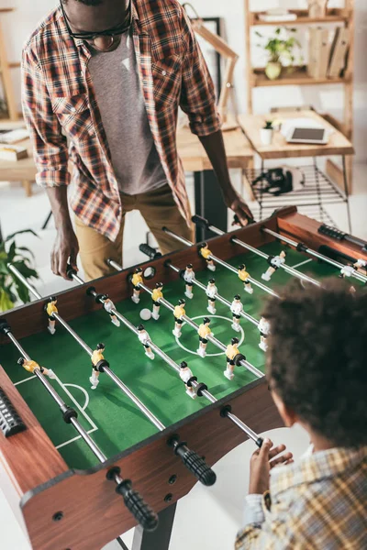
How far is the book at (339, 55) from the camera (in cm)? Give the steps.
Opposite edges: (343, 26), (334, 78)
Real span ≈ 40.4 cm
Apparent span = √((343 − 334)² + (78 − 26)²) = 53 px
Focal length ≈ 560 px
Depth = focal length × real span / apparent span = 560 × 40.4 / 53 = 426.9 cm
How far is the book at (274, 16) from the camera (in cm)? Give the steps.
Opposite edges: (256, 17), (296, 15)
Real span ≈ 29.3 cm
Apparent span = √((296 − 256)² + (17 − 15)²) = 40 px
Depth = focal length × real span / apparent span = 560 × 29.3 / 40 = 410.2 cm
